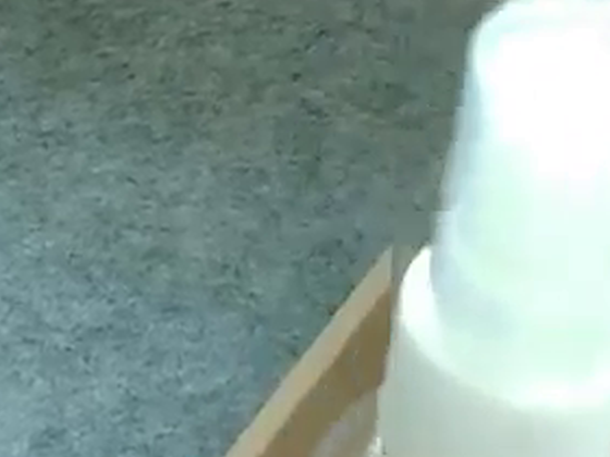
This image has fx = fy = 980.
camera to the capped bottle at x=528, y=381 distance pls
Estimated at 7.5 centimeters.
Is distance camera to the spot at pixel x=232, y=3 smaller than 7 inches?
no
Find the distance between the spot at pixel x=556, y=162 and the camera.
Somewhere near 6.6 centimeters.
